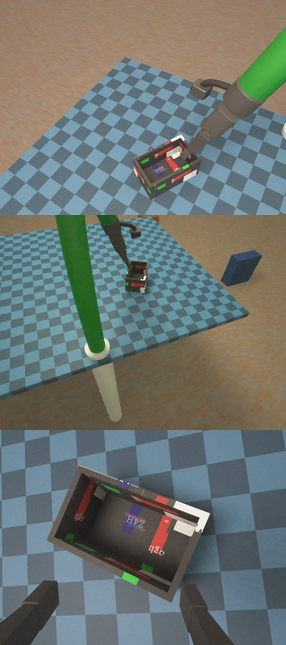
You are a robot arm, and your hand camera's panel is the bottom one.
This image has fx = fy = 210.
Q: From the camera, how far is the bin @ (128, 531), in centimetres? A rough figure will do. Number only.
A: 29
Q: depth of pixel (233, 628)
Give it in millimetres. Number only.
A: 248
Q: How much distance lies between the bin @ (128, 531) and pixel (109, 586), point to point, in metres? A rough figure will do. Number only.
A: 0.08
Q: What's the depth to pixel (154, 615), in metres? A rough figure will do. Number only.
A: 0.27
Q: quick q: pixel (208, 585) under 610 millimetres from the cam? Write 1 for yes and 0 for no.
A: 1
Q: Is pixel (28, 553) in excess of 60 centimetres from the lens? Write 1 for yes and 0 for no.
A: 0
